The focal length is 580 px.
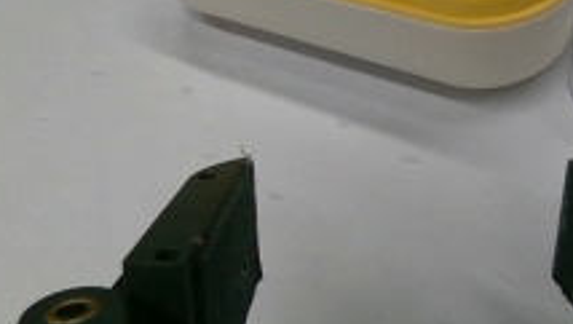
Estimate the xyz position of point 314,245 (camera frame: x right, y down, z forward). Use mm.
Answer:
(7, 20, 136)

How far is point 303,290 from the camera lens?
13.0cm

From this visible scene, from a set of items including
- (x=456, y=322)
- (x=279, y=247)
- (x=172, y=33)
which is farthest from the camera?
(x=172, y=33)

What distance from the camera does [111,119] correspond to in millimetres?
184

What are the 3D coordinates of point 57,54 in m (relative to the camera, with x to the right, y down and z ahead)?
(-0.078, -0.037, 0.213)

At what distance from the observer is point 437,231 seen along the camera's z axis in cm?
12.9

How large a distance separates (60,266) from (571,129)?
13.2 centimetres

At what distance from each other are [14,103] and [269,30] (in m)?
0.09

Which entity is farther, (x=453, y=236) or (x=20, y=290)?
(x=20, y=290)

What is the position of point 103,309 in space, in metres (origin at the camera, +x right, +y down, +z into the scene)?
(-0.021, 0.017, 0.069)

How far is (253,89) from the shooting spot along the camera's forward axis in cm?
17.6

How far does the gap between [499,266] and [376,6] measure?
0.218 feet

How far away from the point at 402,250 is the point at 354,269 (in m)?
0.01

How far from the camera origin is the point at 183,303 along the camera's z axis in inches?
2.77

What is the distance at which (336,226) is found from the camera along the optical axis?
0.14 meters

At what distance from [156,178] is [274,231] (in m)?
0.04

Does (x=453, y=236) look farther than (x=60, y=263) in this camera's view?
No

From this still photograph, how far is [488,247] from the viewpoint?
0.404 feet

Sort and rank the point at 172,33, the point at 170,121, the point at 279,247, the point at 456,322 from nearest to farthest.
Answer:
the point at 456,322
the point at 279,247
the point at 170,121
the point at 172,33

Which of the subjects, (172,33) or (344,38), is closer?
(344,38)

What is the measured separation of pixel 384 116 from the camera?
155 mm

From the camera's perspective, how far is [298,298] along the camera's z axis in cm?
12.9

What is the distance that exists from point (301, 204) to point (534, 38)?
2.65 inches
